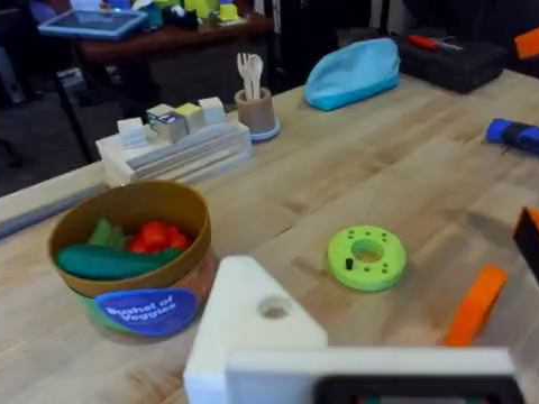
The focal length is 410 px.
### width of the blue pouch at (354, 73)? Report lengths in mm. Reply in plain English.
From the image, the width of the blue pouch at (354, 73) is estimated at 99mm.

### What depth does the camera see the blue pouch at (354, 73) at? Report lengths in mm. Reply in plain English.
The blue pouch at (354, 73) is at a depth of 776mm.

